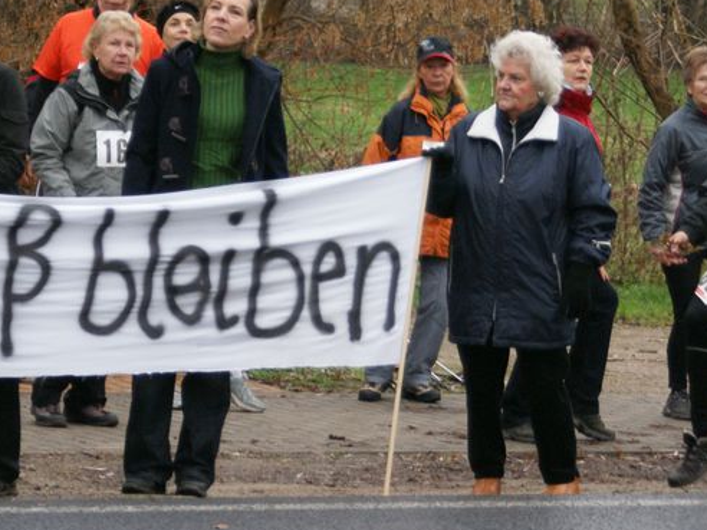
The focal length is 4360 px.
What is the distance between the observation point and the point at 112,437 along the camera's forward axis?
21185 mm

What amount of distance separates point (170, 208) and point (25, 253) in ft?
2.08

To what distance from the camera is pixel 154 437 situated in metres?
17.4

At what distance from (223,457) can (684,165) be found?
428cm

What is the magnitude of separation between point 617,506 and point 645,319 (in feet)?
60.6

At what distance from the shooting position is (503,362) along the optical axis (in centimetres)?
1792

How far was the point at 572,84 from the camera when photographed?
23.0 metres

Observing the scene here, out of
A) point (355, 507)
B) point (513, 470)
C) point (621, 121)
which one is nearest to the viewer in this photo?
point (355, 507)

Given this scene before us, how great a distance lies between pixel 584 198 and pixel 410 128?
269 inches

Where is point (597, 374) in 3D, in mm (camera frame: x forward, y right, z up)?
(22897, 1279, -574)

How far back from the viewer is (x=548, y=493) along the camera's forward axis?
18.3 meters

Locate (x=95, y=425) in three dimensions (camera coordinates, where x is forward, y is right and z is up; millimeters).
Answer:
(21841, -1294, -807)

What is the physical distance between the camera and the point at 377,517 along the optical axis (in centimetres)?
1649

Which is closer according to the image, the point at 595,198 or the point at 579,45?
the point at 595,198

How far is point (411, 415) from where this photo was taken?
2390 centimetres

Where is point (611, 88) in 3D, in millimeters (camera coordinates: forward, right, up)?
(42860, 2534, 1736)

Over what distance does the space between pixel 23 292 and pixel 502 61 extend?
213 cm

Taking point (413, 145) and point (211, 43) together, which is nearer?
point (211, 43)

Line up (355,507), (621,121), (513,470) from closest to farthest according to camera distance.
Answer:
(355,507) → (513,470) → (621,121)

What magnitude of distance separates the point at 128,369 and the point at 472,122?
67.9 inches

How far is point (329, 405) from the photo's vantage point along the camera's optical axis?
24.5 metres

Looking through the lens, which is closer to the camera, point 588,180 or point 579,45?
point 588,180

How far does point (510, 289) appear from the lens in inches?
683
